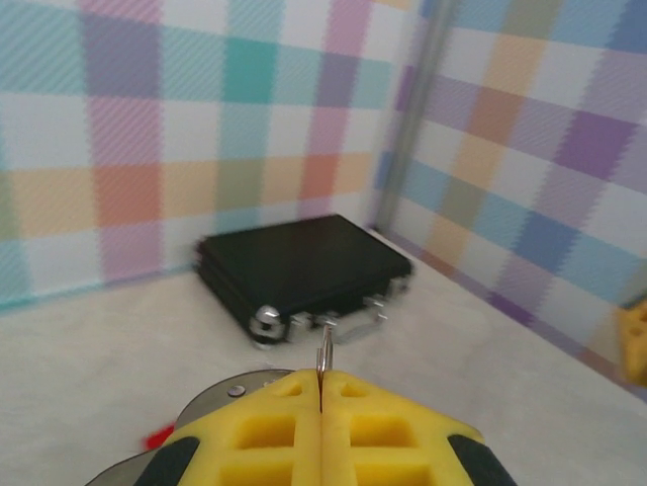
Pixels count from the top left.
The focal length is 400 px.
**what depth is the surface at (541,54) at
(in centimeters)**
64.9

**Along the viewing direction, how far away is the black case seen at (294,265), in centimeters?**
57.3

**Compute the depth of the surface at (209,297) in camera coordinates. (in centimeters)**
58.0

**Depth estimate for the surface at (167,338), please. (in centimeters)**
49.4

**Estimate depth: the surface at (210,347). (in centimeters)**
49.3

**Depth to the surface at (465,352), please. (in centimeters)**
57.6

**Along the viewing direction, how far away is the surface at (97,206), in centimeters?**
53.0

